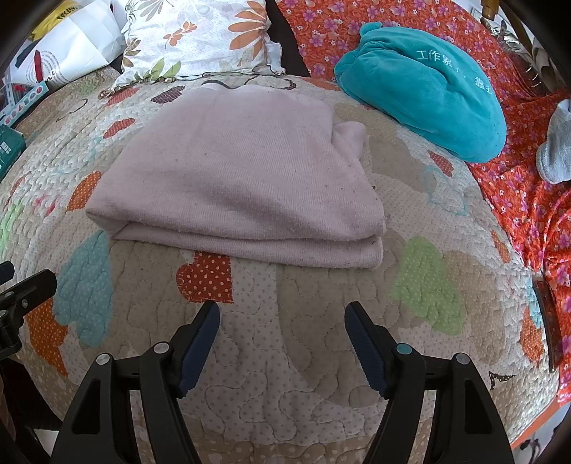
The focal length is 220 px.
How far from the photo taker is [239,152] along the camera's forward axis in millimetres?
142

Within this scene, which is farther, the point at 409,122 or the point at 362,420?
the point at 409,122

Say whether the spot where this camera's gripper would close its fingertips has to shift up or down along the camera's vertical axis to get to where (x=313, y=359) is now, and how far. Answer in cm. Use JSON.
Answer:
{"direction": "down", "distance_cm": 3.1}

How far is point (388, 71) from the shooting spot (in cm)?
24.5

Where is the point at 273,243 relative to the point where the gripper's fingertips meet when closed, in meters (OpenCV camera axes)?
(-0.007, -0.037, 0.010)

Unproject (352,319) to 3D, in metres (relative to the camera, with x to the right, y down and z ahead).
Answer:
(0.034, 0.037, 0.100)

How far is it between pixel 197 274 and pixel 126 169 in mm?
97

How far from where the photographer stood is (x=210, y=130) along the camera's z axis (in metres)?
0.154

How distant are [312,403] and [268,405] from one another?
0.025 m

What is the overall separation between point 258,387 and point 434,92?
443mm

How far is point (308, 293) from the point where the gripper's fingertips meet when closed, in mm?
19

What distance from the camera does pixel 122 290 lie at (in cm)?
12.0

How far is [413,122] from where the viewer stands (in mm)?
283

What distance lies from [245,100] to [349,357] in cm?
25.1

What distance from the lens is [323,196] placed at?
132 mm

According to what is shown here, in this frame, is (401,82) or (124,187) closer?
(124,187)

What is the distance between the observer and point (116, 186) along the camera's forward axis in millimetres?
116

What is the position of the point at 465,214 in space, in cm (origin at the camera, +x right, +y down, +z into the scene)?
(25.2, -4.2, 22.2)

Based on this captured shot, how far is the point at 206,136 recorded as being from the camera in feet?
0.486

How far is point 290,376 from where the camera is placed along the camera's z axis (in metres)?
0.109

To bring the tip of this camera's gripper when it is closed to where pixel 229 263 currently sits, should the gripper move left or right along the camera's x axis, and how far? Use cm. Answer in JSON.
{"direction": "left", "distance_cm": 3.6}

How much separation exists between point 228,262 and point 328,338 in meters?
0.081

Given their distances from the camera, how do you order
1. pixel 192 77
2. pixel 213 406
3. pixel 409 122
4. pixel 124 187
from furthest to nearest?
pixel 192 77 > pixel 409 122 > pixel 124 187 > pixel 213 406

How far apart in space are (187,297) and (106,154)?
0.814 feet

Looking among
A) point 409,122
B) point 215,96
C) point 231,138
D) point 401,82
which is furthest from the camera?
point 409,122

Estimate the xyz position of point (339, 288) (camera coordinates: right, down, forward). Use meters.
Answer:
(0.038, 0.030, 0.143)

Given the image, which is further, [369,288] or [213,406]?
[369,288]
